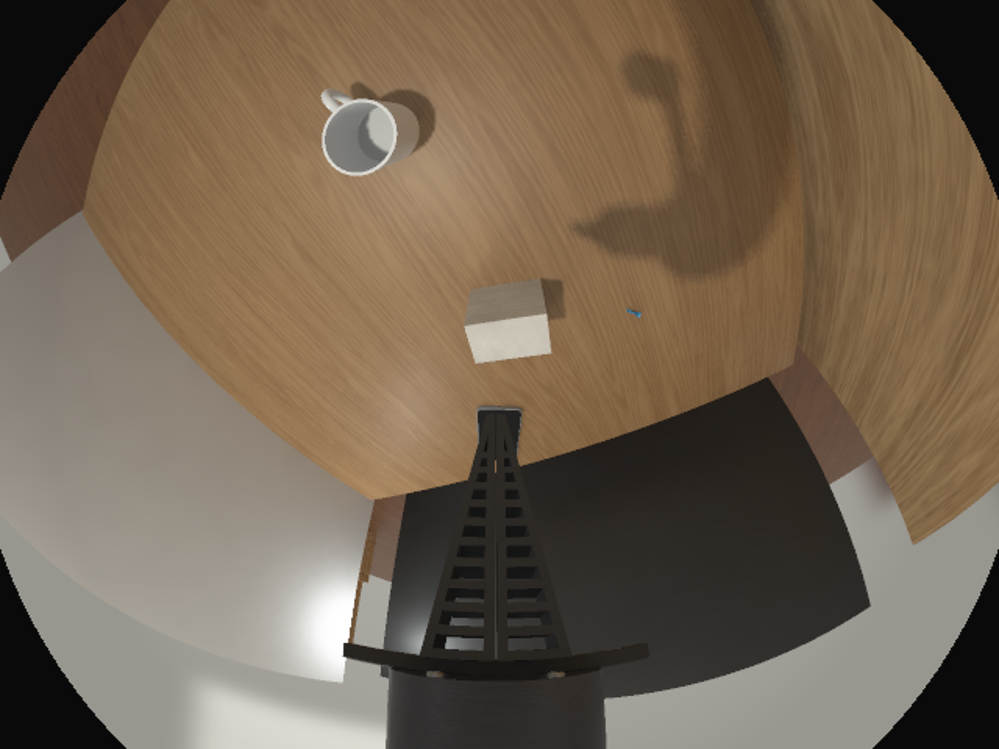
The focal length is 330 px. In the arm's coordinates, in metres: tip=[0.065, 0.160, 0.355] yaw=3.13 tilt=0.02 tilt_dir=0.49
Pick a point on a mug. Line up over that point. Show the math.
Mug: at (366, 133)
Where the gripper would land: (501, 236)
Gap right in the image ≈ -0.146 m
Gap up in the image ≈ 0.131 m
Image right, in the arm's axes = (cos(yaw), sin(yaw)) = (cos(3.13), sin(3.13)) = (-1.000, 0.012)
Image up, in the arm's axes = (-sin(yaw), cos(yaw)) = (-0.012, -1.000)
Move = gap right × image right + gap up × image up = -0.146 × (-1.000, 0.012) + 0.131 × (-0.012, -1.000) = (0.144, -0.133) m
Target = tip + move = (0.065, 0.160) + (0.144, -0.133) = (0.209, 0.027) m
Length of the move = √(0.144² + (-0.133)²) = 0.196 m
Lined up before the move (within 0.02 m)? 0.196 ≥ 0.02, so no
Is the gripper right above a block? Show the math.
Block: at (508, 322)
Where the gripper would land: (501, 236)
Gap right in the image ≈ 0.009 m
Gap up in the image ≈ -0.066 m
Image right, in the arm's axes = (cos(yaw), sin(yaw)) = (cos(3.13), sin(3.13)) = (-1.000, 0.012)
Image up, in the arm's axes = (-sin(yaw), cos(yaw)) = (-0.012, -1.000)
Move = gap right × image right + gap up × image up = 0.009 × (-1.000, 0.012) + (-0.066) × (-0.012, -1.000) = (-0.008, 0.066) m
Target = tip + move = (0.065, 0.160) + (-0.008, 0.066) = (0.057, 0.226) m
Length of the move = √((-0.008)² + 0.066²) = 0.066 m
Lined up (within 0.02 m)? 0.066 ≥ 0.02, so no
